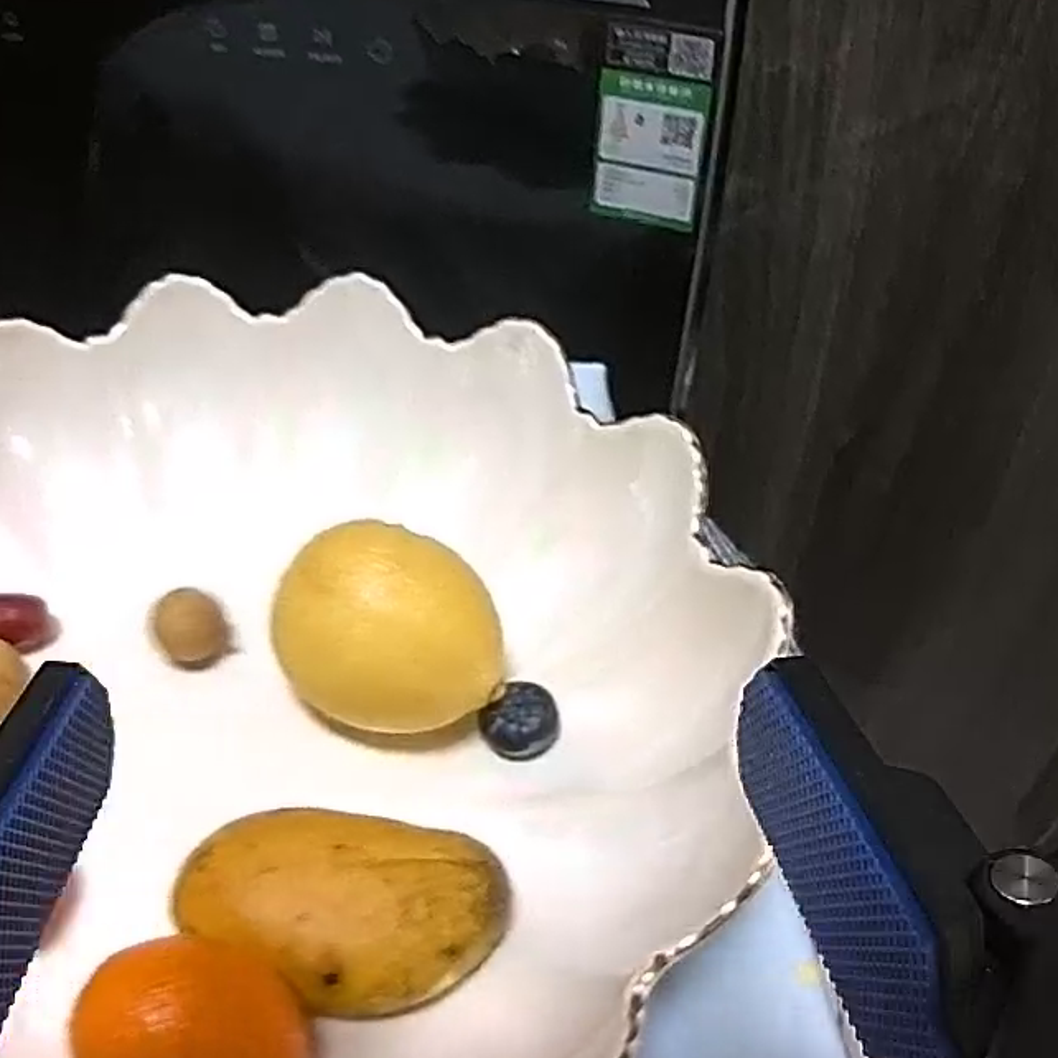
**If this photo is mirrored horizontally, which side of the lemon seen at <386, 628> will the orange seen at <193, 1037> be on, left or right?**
Right.

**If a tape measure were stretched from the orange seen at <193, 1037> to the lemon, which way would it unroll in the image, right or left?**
Right.

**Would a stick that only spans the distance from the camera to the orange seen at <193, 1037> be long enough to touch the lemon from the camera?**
No.

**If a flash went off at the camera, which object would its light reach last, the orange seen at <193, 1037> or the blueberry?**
The blueberry.

